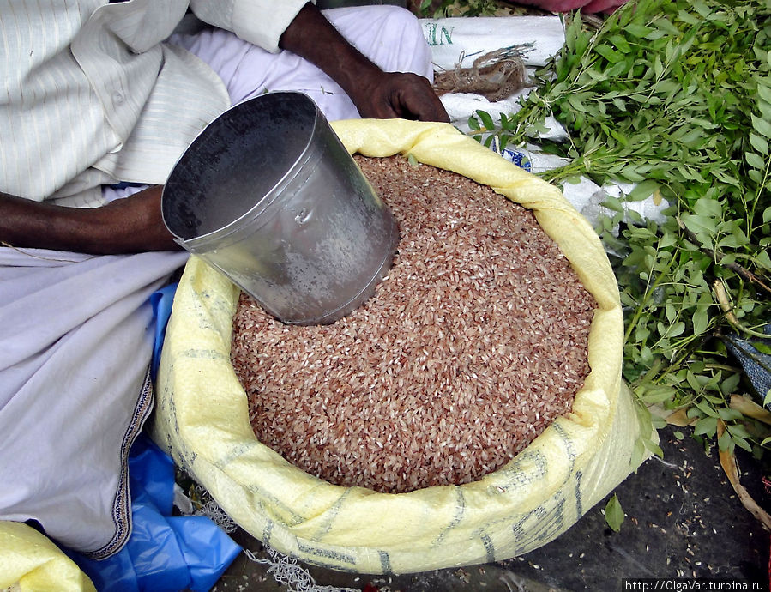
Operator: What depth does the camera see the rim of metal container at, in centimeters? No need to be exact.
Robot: Roughly 64 cm
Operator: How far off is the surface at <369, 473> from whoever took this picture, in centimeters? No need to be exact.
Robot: Roughly 73 cm
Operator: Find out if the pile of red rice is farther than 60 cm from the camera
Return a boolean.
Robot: True
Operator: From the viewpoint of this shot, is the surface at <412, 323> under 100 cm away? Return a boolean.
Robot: True
